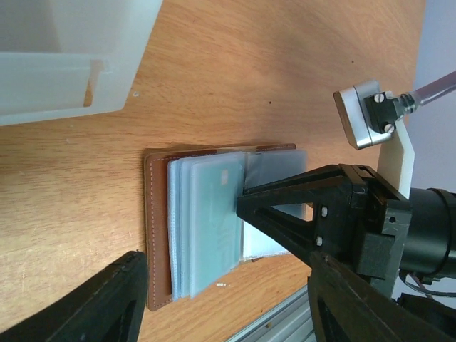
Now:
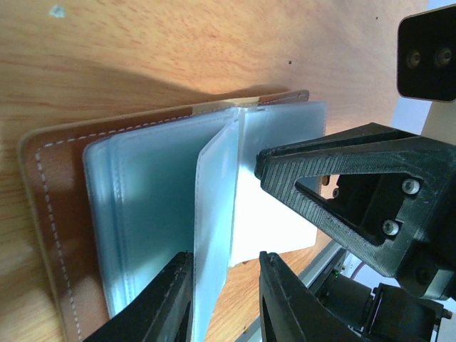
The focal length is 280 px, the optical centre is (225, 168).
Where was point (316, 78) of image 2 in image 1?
[297, 111]
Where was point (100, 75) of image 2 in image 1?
[153, 119]
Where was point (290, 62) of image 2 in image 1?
[270, 102]
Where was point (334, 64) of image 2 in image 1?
[313, 100]
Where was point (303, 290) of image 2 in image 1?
on the gripper
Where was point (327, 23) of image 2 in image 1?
[299, 73]
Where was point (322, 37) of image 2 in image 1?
[296, 83]
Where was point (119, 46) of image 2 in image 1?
[161, 105]
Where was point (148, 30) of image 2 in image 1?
[175, 95]
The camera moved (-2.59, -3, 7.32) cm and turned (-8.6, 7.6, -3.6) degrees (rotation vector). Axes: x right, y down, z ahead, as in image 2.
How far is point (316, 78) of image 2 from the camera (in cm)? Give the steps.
In image 1: (297, 111)
Lens distortion: small
Corrected for the turn = (297, 111) rotated by (8.6, -7.6, 3.6) degrees = (265, 71)
Disparity in x = 265 - 316 = -51 px
Pixels from centre = 265 - 225 = 40 px
Depth = (focal length * move right - pixels from centre * move ahead) / disparity = (280 * (-2.59) - 40 * 7.32) / (-51) = (-725.2 - 292.8) / (-51) = -1018 / (-51) = 20.0 cm
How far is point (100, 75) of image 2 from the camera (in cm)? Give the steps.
In image 1: (153, 119)
Lens distortion: small
Corrected for the turn = (153, 119) rotated by (8.6, -7.6, 3.6) degrees = (113, 65)
Disparity in x = 113 - 100 = 13 px
Pixels from centre = 113 - 225 = -112 px
Depth = (focal length * move right - pixels from centre * move ahead) / disparity = (280 * (-2.59) - (-112) * 7.32) / 13 = (-725.2 - (-819.84)) / 13 = 94.64 / 13 = 7.3 cm
